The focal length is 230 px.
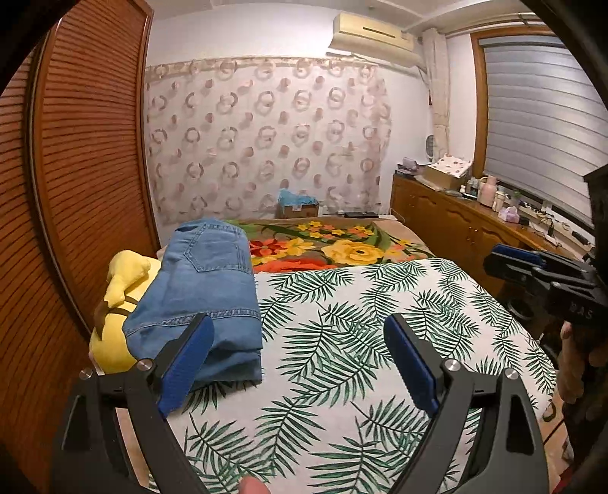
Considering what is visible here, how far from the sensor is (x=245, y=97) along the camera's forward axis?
1561 millimetres

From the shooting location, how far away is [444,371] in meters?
0.068

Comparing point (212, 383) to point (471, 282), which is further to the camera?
point (471, 282)

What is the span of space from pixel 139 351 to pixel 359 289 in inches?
15.10

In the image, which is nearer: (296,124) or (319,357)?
(319,357)

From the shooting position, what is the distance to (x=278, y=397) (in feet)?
0.813

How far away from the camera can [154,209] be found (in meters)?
1.818

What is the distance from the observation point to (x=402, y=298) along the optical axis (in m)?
0.421

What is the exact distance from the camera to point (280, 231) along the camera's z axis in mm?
1311

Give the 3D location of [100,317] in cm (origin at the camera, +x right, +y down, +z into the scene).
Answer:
(-43.9, 13.6, 37.4)

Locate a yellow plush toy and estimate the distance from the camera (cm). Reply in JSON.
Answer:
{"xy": [121, 277], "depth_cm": 46.4}

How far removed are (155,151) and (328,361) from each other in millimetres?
2066

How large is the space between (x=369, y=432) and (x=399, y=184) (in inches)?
87.27

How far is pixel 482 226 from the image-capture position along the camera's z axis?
1.156 m

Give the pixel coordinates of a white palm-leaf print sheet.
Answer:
[380,342]

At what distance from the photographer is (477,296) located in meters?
0.416

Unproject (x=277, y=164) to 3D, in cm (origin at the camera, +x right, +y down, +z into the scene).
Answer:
(-17.6, -77.2, 189.0)

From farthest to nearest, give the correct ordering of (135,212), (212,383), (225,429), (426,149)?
(426,149)
(135,212)
(212,383)
(225,429)

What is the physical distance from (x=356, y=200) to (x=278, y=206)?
732 mm
